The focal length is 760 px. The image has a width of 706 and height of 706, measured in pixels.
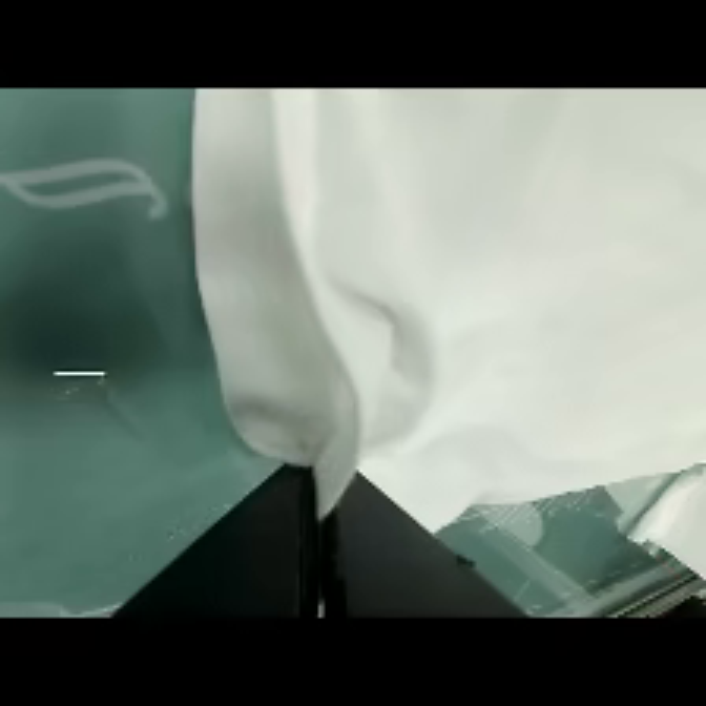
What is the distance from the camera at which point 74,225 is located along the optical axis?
0.133 meters

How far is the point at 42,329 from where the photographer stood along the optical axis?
14.3cm

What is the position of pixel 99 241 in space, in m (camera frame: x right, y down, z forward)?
(-0.042, -0.023, 0.138)

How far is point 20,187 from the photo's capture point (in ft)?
0.409

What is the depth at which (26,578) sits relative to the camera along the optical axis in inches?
7.18

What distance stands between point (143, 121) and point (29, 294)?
38mm

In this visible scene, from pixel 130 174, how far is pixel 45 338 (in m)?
0.036

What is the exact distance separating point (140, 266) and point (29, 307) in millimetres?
21

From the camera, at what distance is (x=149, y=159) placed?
0.133 m

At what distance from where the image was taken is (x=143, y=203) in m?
0.138

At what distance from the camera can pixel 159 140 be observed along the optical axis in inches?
5.20

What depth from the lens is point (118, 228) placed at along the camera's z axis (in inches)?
5.43

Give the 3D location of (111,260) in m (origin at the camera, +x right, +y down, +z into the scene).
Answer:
(-0.040, -0.020, 0.141)

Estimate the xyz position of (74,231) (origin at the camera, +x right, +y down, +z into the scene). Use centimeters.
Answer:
(-4.5, -2.4, 13.4)

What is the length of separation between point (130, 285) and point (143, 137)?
1.17 inches

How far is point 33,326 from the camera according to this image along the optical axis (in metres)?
0.141
